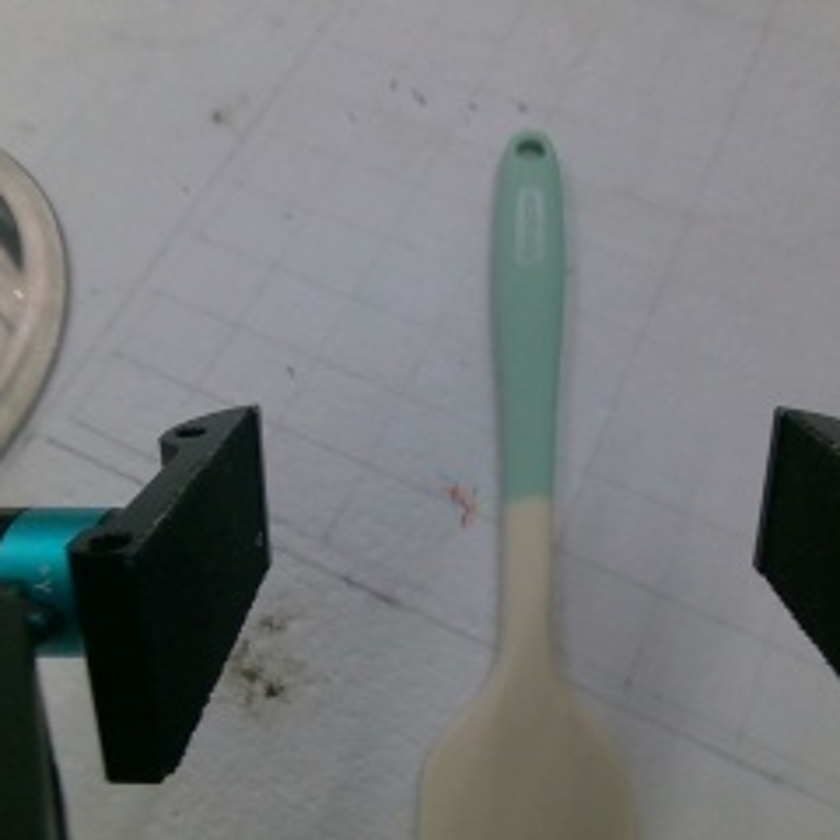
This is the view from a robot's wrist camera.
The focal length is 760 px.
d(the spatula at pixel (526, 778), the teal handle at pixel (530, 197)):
144mm
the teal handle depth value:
207mm
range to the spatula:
148mm
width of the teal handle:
17mm
